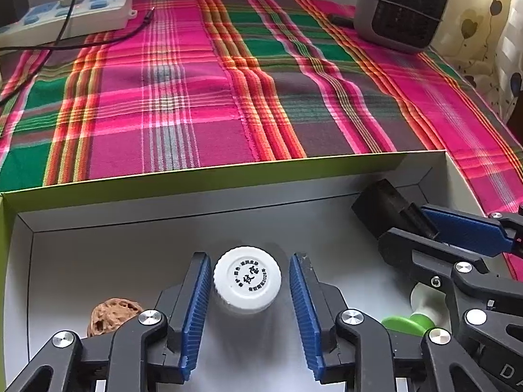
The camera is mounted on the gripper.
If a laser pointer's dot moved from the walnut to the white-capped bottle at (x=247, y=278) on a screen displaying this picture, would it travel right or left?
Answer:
Right
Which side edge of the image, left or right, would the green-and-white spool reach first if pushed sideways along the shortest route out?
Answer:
Right
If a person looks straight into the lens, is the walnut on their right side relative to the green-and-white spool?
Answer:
Yes
